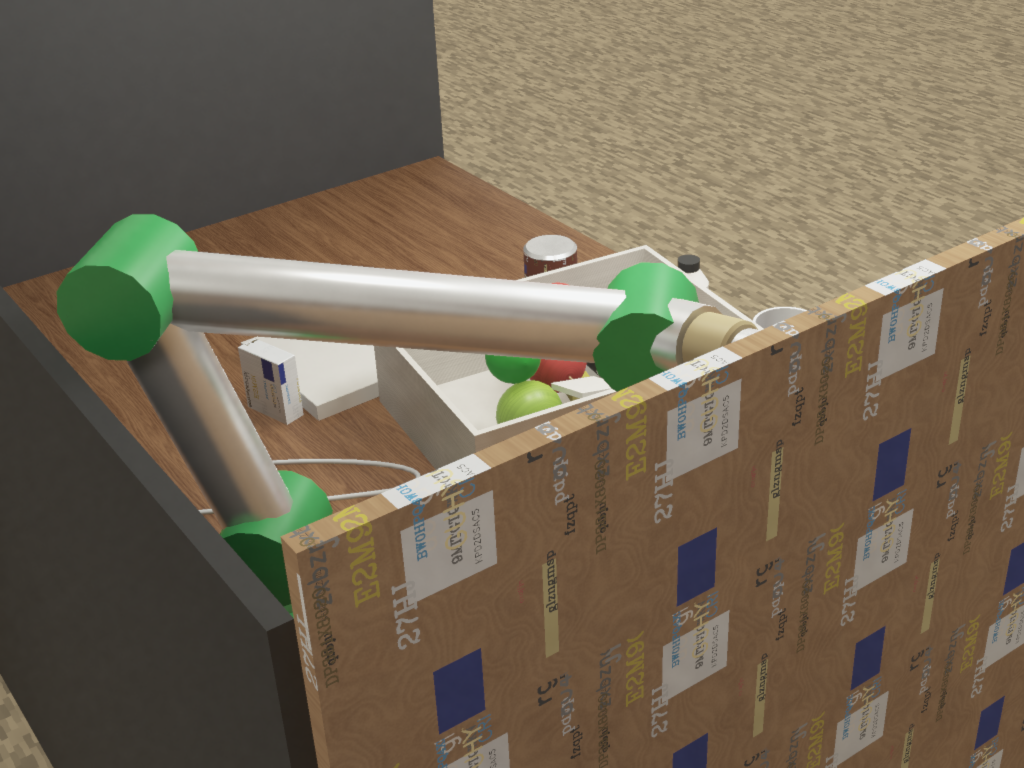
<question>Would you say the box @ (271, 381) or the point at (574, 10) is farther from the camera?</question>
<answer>the point at (574, 10)</answer>
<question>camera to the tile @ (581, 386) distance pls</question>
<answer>165 centimeters</answer>
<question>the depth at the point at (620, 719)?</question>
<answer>105 centimeters</answer>
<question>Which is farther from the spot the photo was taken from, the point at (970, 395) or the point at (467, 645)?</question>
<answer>the point at (970, 395)</answer>
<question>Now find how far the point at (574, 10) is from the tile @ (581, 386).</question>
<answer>414 centimeters</answer>
